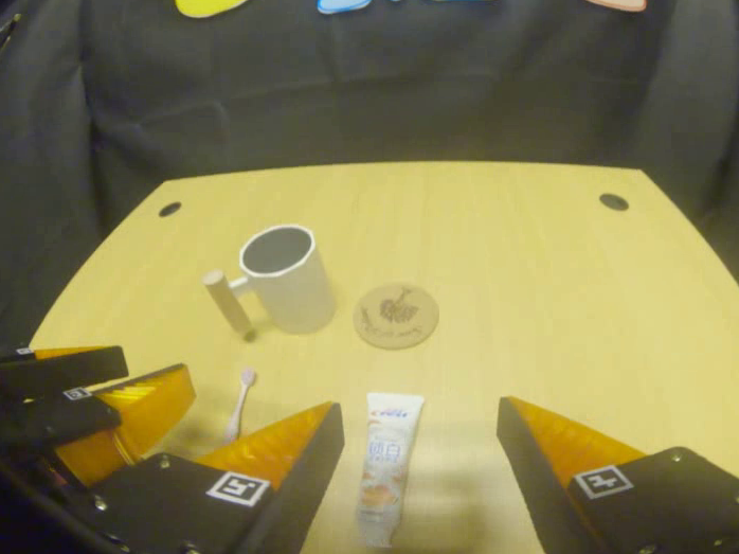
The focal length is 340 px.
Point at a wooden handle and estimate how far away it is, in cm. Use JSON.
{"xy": [217, 283], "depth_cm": 28.1}
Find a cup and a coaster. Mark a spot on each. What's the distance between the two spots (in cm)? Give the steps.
Cup: at (277, 256), depth: about 36.7 cm
Coaster: at (396, 309), depth: about 38.0 cm
Difference across the image: about 15.2 cm
Depth difference = 38.0 - 36.7 = 1.3 cm
Total distance = sqrt(difference across the image^2 + depth difference^2) = sqrt(15.2^2 + 1.3^2) = 15.3 cm
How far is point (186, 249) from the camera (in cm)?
50.1
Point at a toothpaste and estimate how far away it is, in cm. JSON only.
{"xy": [396, 410], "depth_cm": 26.8}
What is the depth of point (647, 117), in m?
0.554
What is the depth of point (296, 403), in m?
0.288
